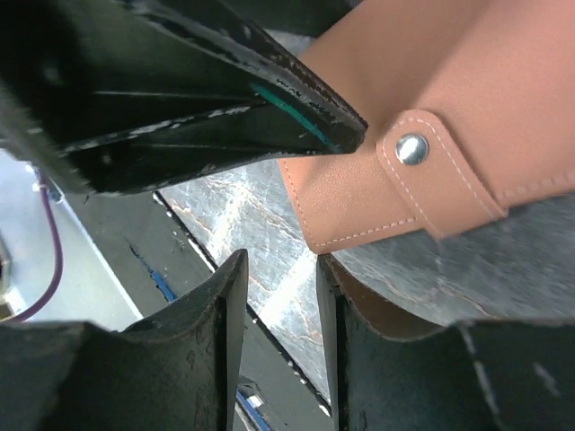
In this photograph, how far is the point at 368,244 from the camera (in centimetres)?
15.3

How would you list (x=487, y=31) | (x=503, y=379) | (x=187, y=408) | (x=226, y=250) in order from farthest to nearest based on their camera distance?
(x=226, y=250), (x=487, y=31), (x=187, y=408), (x=503, y=379)

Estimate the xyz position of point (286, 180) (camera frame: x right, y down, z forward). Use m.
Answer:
(0.000, -0.016, 0.152)

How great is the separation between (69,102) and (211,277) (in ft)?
0.204

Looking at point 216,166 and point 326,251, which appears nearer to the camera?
point 216,166

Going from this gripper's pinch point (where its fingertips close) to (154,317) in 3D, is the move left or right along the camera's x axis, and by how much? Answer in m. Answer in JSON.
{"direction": "left", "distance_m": 0.029}

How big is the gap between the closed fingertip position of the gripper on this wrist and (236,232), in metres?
0.064

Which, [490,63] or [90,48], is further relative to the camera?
[490,63]

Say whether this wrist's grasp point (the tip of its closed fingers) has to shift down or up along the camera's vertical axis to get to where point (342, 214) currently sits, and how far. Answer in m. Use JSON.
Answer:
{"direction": "up", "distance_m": 0.019}

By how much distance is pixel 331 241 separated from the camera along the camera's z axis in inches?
5.64

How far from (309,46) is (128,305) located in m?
0.282

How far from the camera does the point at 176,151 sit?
104 millimetres

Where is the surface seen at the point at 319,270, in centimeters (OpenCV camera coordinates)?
(1.2, 2.0, 13.1)

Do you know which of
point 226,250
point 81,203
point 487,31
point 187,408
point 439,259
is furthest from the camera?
point 81,203

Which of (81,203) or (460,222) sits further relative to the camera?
(81,203)

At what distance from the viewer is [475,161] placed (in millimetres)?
103

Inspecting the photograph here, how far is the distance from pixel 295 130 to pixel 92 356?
0.256 feet

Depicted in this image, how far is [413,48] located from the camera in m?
0.106

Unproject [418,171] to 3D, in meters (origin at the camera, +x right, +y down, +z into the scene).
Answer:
(0.042, -0.014, 0.110)

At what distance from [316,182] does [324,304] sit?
0.050 meters

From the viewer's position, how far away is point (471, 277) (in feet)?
0.421

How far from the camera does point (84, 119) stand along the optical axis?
8.1 cm

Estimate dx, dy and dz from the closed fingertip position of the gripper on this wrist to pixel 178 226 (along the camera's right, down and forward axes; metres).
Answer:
(-0.072, -0.011, 0.094)

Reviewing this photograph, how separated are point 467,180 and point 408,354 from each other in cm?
7.4

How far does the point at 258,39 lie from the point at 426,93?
0.058 metres

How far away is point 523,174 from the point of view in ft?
0.316

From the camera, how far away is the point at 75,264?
0.386 metres
